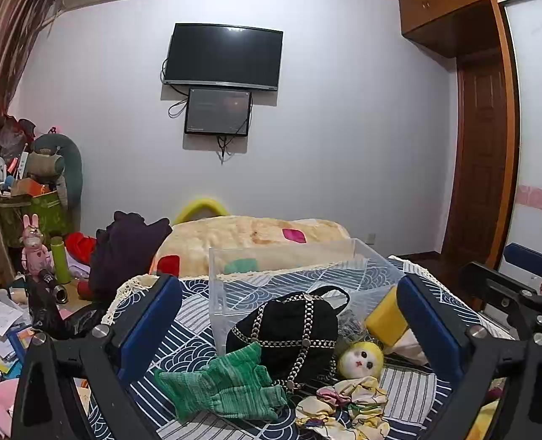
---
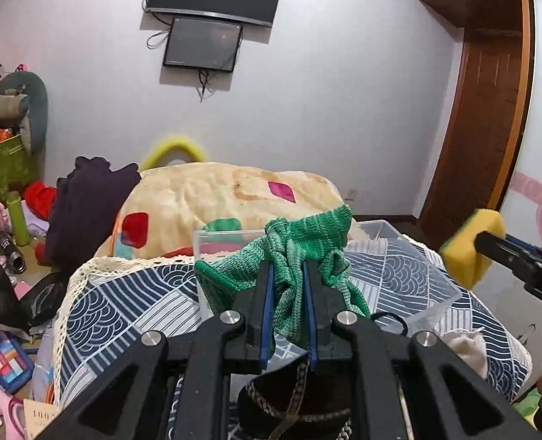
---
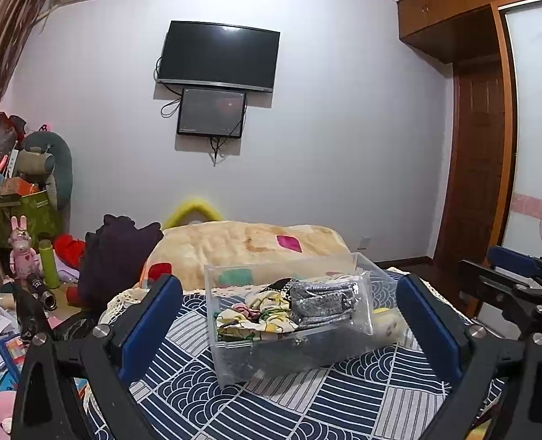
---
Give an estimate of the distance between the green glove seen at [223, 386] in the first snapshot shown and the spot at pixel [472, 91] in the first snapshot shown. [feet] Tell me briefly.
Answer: Roughly 8.7 feet.
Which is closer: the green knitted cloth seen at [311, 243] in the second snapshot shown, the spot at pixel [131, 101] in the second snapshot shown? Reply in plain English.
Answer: The green knitted cloth seen at [311, 243] in the second snapshot shown, I think.
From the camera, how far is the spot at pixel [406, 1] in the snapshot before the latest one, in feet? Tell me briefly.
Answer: About 4.1 feet from the camera.
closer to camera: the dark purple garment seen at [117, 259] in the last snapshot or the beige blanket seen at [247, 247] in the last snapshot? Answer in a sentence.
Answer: That's the dark purple garment.
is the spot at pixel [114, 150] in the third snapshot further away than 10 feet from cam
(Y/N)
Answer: N
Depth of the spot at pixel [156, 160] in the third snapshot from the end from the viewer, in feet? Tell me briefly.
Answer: Somewhere near 4.9 feet.
